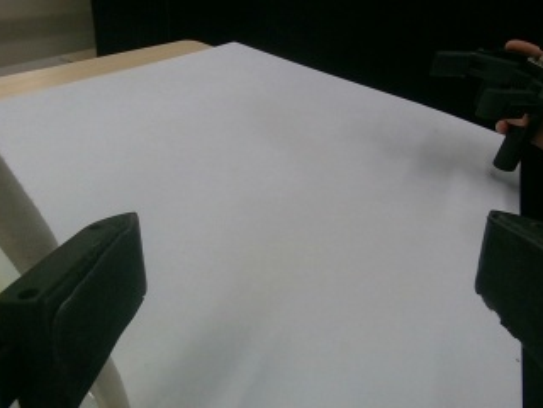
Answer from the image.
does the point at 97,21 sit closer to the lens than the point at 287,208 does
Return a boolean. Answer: false
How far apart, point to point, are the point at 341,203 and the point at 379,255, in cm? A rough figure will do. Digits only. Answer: 7
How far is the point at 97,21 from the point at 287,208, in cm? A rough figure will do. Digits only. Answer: 146
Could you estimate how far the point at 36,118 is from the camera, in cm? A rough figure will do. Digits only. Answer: 36
